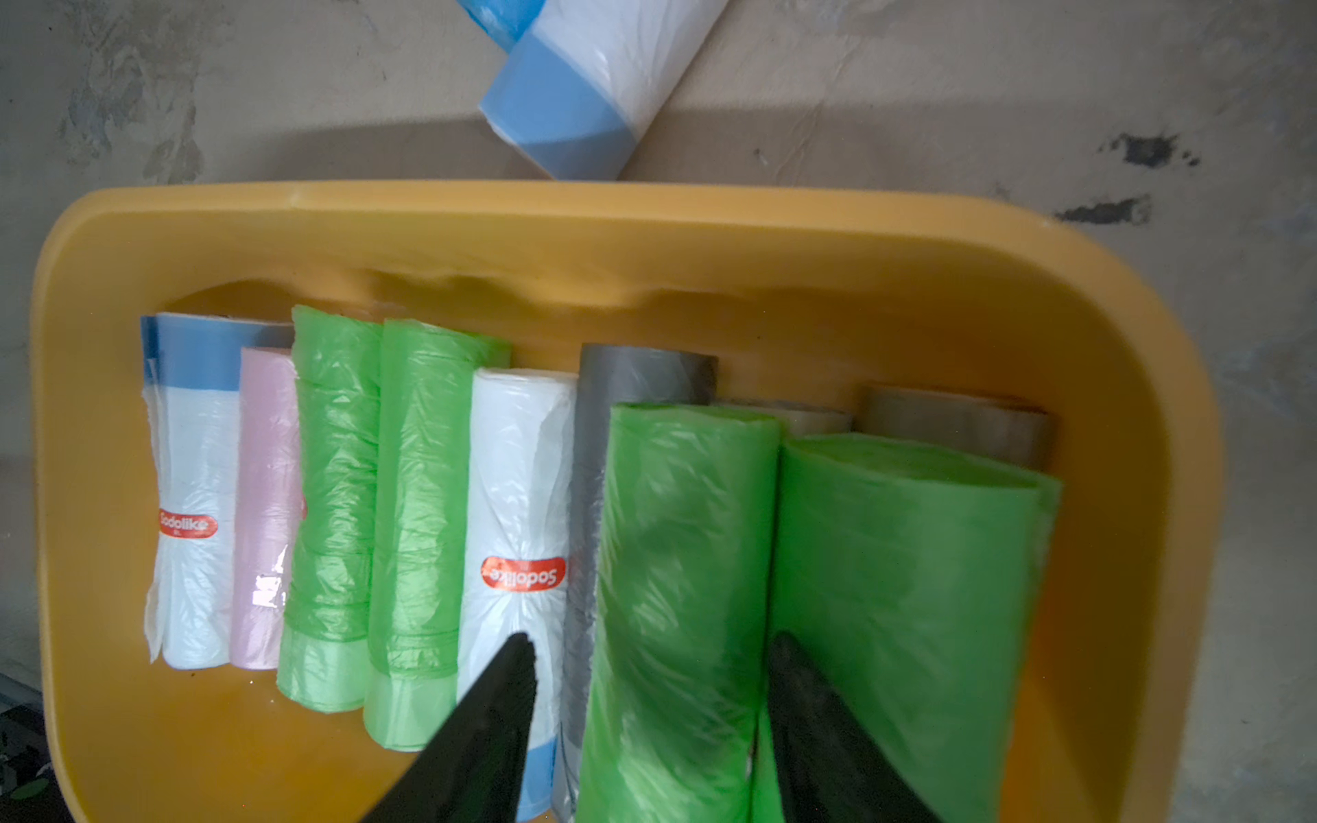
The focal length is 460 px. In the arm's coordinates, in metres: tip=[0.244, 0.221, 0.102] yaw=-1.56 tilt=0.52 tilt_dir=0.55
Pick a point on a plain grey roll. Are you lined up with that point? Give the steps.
Plain grey roll: at (1003, 430)
Going straight down, the gripper lands at: (661, 655)
Gap right in the image ≈ 0.076 m
Gap up in the image ≈ 0.046 m
Image right, in the arm's axes = (cos(yaw), sin(yaw)) = (cos(-1.56), sin(-1.56)) = (0.011, -1.000)
Image up, in the arm's axes = (-sin(yaw), cos(yaw)) = (1.000, 0.011)
Move = gap right × image right + gap up × image up = 0.076 × (0.011, -1.000) + 0.046 × (1.000, 0.011) = (0.047, -0.075) m
New position = tip + move = (0.244, 0.221) + (0.047, -0.075) = (0.291, 0.146) m
Length of the move = √(0.047² + (-0.075)²) = 0.089 m
Lined up (within 0.02 m)? 0.089 ≥ 0.02, so no
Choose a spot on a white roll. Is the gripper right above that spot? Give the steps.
White roll: at (523, 404)
Going straight down, the gripper lands at: (661, 655)
Gap right in the image ≈ -0.055 m
Gap up in the image ≈ 0.051 m
Image right, in the arm's axes = (cos(yaw), sin(yaw)) = (cos(-1.56), sin(-1.56)) = (0.011, -1.000)
Image up, in the arm's axes = (-sin(yaw), cos(yaw)) = (1.000, 0.011)
Move = gap right × image right + gap up × image up = -0.055 × (0.011, -1.000) + 0.051 × (1.000, 0.011) = (0.050, 0.056) m
New position = tip + move = (0.244, 0.221) + (0.050, 0.056) = (0.294, 0.277) m
Length of the move = √(0.050² + 0.056²) = 0.075 m
Lined up (within 0.02 m)? 0.075 ≥ 0.02, so no
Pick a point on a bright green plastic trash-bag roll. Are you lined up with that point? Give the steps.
Bright green plastic trash-bag roll: at (692, 458)
Going straight down, the gripper lands at: (661, 655)
Gap right in the image ≈ 0.007 m
Gap up in the image ≈ 0.041 m
Image right, in the arm's axes = (cos(yaw), sin(yaw)) = (cos(-1.56), sin(-1.56)) = (0.011, -1.000)
Image up, in the arm's axes = (-sin(yaw), cos(yaw)) = (1.000, 0.011)
Move = gap right × image right + gap up × image up = 0.007 × (0.011, -1.000) + 0.041 × (1.000, 0.011) = (0.041, -0.007) m
New position = tip + move = (0.244, 0.221) + (0.041, -0.007) = (0.285, 0.214) m
Length of the move = √(0.041² + (-0.007)²) = 0.042 m
Lined up (within 0.02 m)? 0.042 ≥ 0.02, so no
